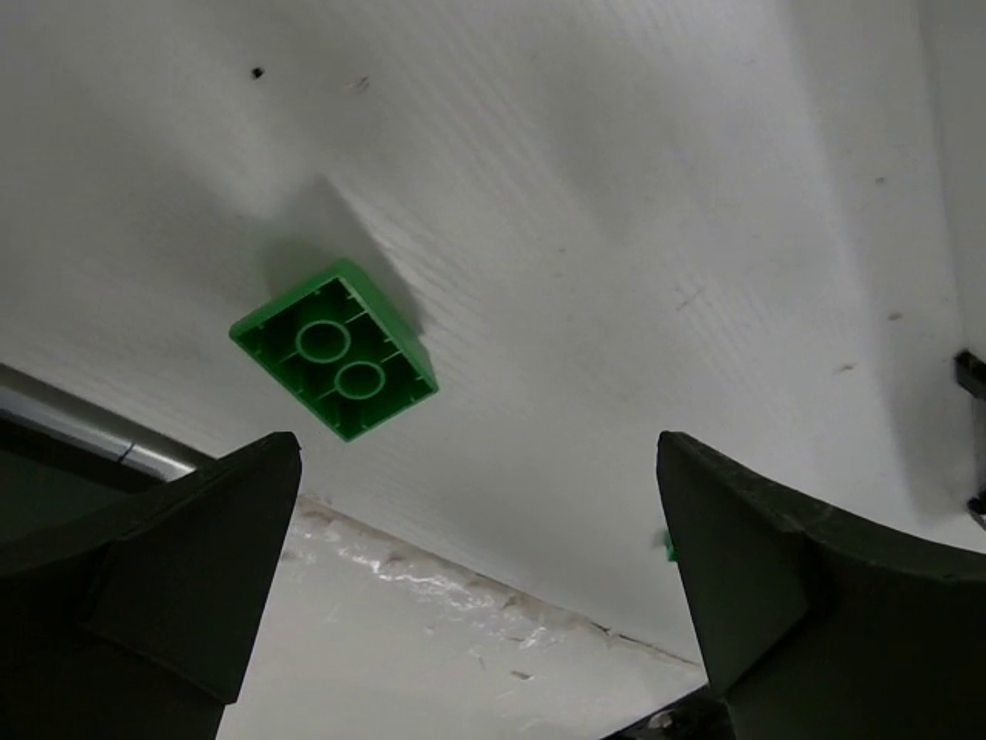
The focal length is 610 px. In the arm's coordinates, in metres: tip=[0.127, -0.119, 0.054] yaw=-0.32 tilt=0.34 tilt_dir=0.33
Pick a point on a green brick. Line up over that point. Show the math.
Green brick: at (333, 339)
Spot straight below the gripper: (435, 336)
Error right in the image ≈ -0.030 m
Error up in the image ≈ 0.016 m
Image right, in the arm's axes = (cos(yaw), sin(yaw)) = (cos(-0.32), sin(-0.32)) = (0.949, -0.315)
Image up, in the arm's axes = (-sin(yaw), cos(yaw)) = (0.315, 0.949)
Move = error right × image right + error up × image up = -0.030 × (0.949, -0.315) + 0.016 × (0.315, 0.949) = (-0.023, 0.025) m
New position = tip + move = (0.127, -0.119) + (-0.023, 0.025) = (0.104, -0.094) m
Length of the move = √((-0.023)² + 0.025²) = 0.034 m
Lined up already (within 0.02 m)? 0.034 ≥ 0.02, so no
